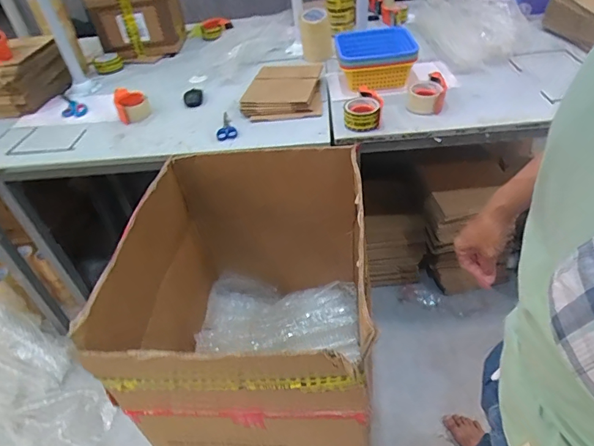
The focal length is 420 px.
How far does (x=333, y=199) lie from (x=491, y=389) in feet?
2.262

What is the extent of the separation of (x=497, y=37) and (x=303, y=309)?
1.059 m

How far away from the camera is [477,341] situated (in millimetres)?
1398

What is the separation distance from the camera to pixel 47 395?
135.0 centimetres

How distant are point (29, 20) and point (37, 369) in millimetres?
1238

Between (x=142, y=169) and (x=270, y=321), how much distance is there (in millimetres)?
615

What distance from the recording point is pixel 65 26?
64.24 inches

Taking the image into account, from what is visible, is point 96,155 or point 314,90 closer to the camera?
point 96,155

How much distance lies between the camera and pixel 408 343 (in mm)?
1465

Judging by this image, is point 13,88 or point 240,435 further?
point 13,88

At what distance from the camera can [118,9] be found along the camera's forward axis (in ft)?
5.200

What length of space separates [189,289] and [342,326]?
0.492m

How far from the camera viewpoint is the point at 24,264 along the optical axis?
4.637ft

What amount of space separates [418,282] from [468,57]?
807mm

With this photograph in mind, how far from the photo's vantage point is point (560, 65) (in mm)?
1287

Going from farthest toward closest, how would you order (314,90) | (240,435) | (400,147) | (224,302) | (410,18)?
1. (410,18)
2. (224,302)
3. (314,90)
4. (400,147)
5. (240,435)

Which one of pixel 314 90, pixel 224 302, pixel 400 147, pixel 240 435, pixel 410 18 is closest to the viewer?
pixel 240 435

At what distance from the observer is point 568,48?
130.1 cm

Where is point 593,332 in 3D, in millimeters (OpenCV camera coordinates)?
(149, 55, 210)

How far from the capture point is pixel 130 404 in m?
0.807

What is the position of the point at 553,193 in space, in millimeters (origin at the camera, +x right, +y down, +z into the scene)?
(174, -20, 283)

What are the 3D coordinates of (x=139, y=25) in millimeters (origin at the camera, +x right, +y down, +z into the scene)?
(-606, -761, 1607)

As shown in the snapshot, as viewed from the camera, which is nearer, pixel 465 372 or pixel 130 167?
pixel 130 167
